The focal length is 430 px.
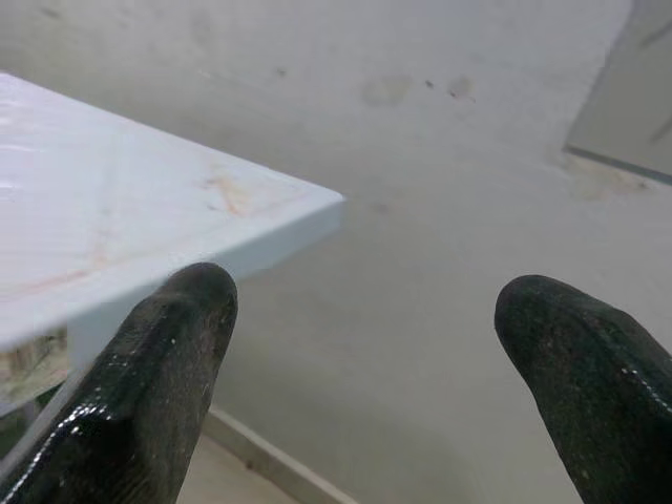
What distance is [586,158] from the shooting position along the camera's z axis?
50.2 centimetres

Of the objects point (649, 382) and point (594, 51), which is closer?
point (649, 382)

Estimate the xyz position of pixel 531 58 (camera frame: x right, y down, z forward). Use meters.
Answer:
(0.222, -0.223, 0.496)

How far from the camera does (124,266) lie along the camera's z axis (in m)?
0.305

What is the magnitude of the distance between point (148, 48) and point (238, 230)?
0.622 meters

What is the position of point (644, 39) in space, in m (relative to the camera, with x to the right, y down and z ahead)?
(0.318, -0.221, 0.448)

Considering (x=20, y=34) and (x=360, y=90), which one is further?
(x=20, y=34)

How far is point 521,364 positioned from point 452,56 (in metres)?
0.521

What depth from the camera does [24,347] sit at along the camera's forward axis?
220 millimetres

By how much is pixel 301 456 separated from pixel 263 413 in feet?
0.391

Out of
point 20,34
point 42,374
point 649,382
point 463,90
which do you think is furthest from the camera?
point 20,34

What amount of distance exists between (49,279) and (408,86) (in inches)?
18.26

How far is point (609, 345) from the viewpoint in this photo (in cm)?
6.8

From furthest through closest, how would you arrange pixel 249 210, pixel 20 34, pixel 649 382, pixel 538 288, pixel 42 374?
pixel 20 34 > pixel 249 210 > pixel 42 374 > pixel 538 288 > pixel 649 382

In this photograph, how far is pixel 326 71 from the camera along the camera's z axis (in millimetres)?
602

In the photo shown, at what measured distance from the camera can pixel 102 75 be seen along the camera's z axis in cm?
85.8

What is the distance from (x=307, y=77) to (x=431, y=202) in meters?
0.255

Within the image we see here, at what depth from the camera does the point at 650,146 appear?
472 mm

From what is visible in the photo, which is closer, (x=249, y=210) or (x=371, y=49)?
(x=249, y=210)

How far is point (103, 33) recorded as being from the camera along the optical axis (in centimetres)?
83.6

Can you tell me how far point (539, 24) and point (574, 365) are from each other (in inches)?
20.77

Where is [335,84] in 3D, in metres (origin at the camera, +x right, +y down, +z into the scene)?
(-0.009, -0.233, 0.602)

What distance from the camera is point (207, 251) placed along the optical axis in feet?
1.156
